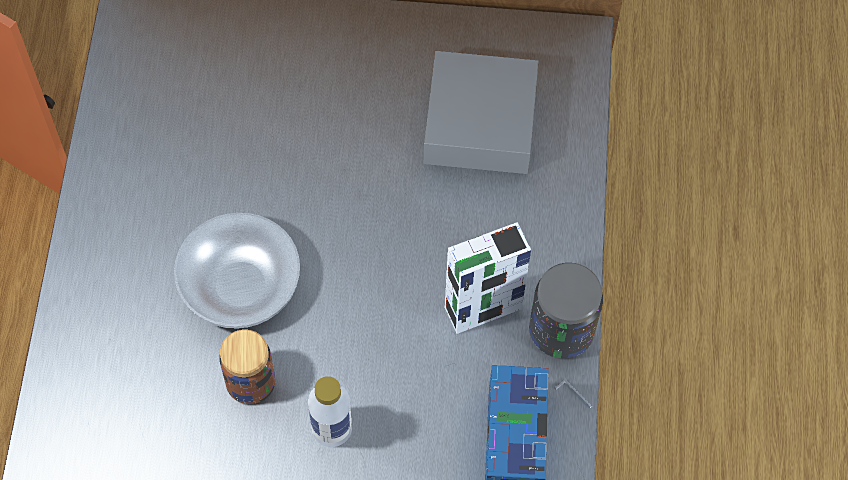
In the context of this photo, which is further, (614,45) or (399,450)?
(614,45)

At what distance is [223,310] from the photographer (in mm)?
2066

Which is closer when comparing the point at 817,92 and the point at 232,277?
the point at 232,277

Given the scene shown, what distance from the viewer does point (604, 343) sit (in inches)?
116.35

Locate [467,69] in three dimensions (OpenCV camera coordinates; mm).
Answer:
(57, -222, 2166)

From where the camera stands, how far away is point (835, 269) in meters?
3.025

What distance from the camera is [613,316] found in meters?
2.979

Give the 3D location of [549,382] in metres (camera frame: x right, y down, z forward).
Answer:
(0.154, 0.174, 2.034)

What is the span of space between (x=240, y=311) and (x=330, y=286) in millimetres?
117

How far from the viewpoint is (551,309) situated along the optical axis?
194.9cm

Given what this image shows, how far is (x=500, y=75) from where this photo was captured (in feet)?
7.097

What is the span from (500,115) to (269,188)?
0.312 m

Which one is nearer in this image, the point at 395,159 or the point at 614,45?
the point at 395,159

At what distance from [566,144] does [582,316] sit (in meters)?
0.319

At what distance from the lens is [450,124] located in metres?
2.130

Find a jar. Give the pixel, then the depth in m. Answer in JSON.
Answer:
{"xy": [247, 366], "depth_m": 1.930}

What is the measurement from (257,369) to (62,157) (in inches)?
43.72

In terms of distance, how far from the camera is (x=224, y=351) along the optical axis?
6.358ft

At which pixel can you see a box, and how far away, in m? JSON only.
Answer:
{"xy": [481, 112], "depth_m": 2.138}
